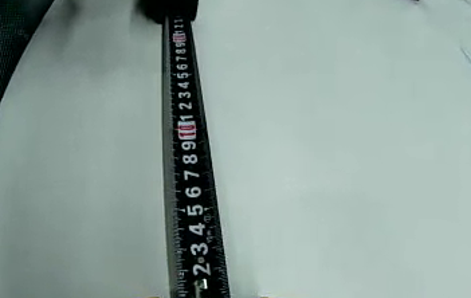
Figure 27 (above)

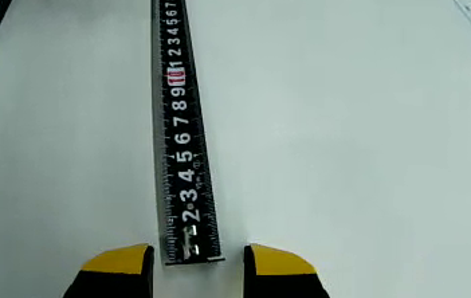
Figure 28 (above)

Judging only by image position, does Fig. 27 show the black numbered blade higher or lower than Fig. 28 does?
lower
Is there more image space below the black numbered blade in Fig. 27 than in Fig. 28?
no
